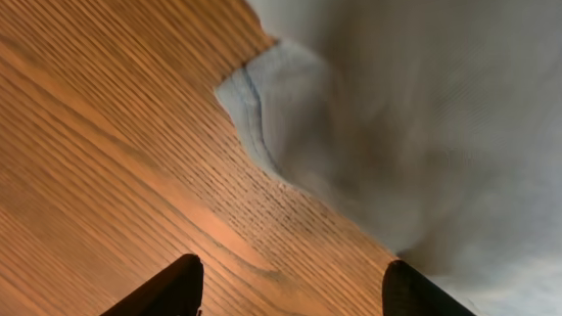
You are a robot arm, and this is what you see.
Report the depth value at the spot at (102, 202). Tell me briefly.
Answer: It's 0.188 meters away.
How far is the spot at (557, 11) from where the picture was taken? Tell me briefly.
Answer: The spot at (557, 11) sits about 0.090 meters away.
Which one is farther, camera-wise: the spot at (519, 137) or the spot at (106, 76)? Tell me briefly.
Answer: The spot at (106, 76) is the more distant one.
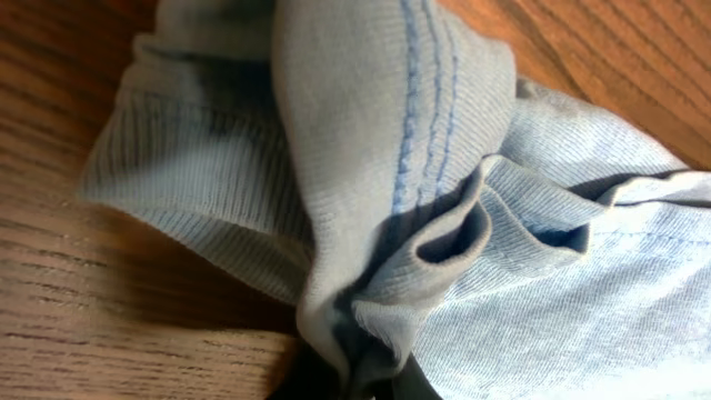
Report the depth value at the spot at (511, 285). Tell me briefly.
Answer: It's 0.102 meters away.
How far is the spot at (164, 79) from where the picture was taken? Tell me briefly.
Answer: The spot at (164, 79) sits about 0.060 meters away.
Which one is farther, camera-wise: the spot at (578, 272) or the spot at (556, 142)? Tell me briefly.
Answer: The spot at (578, 272) is the more distant one.
